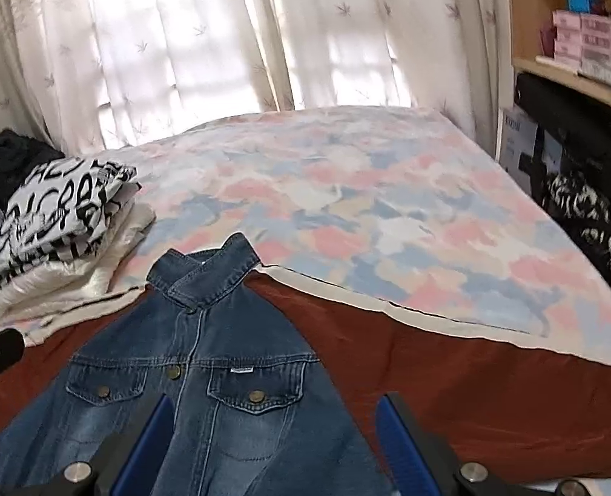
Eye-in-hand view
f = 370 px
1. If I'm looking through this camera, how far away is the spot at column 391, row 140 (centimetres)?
97.6 cm.
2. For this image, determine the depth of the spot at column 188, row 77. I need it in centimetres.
132.3 cm.
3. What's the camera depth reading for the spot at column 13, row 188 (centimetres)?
110.2 cm.
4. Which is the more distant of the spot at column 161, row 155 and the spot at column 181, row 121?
The spot at column 181, row 121.
